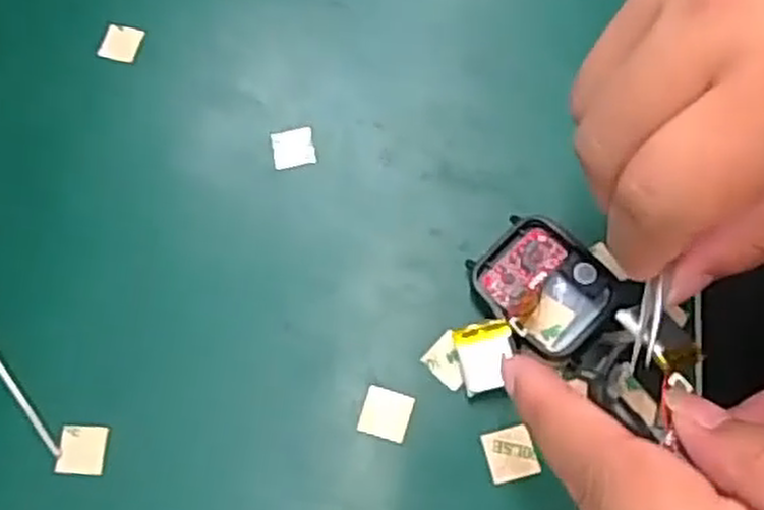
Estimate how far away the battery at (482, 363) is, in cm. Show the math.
Edges: (477, 323), (494, 391)
Actual span ≈ 2.3 cm
Span in the image = √((494 - 477)² + (391 - 323)²) = 70 px
Focal length ≈ 810 px
Depth = focal length · actual span / span in the image = 810 · 2.3 / 70 = 26.6 cm
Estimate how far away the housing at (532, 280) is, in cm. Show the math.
Edges: (491, 247), (592, 337)
Actual span ≈ 4.6 cm
Span in the image = √((592 - 491)² + (337 - 247)²) = 135 px
Depth = focal length · actual span / span in the image = 810 · 4.6 / 135 = 27.6 cm
